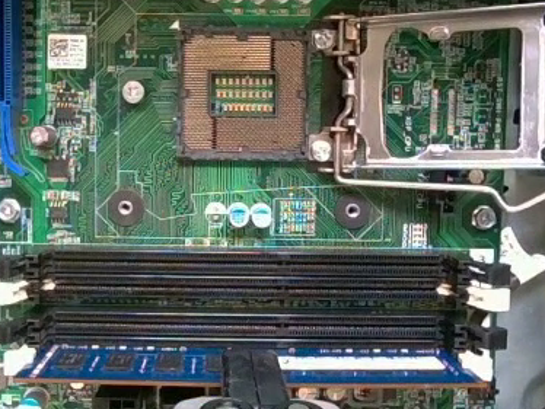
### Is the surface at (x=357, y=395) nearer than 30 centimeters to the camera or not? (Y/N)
Y

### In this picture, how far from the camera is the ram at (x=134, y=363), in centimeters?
around 17.1 centimeters

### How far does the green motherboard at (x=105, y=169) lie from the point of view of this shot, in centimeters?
around 18.5 centimeters

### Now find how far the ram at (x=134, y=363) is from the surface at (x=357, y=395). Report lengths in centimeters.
around 7.4 centimeters

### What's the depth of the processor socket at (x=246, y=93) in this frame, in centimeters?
around 18.7 centimeters

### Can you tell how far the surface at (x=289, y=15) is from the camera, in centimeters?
around 18.7 centimeters

